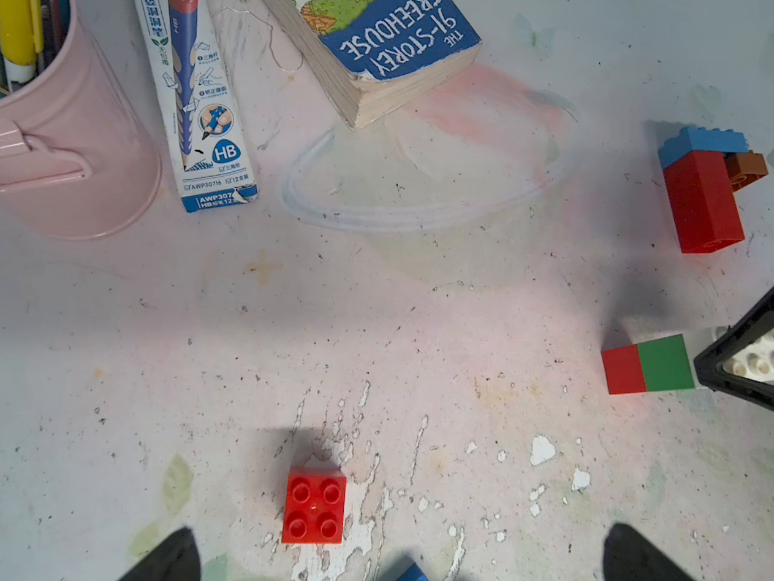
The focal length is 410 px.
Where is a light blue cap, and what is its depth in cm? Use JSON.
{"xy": [703, 144], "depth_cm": 35.8}
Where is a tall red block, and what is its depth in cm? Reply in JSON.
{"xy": [700, 202], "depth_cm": 34.6}
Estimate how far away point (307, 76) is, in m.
0.32
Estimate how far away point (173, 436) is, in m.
0.25
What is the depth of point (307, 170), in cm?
30.3
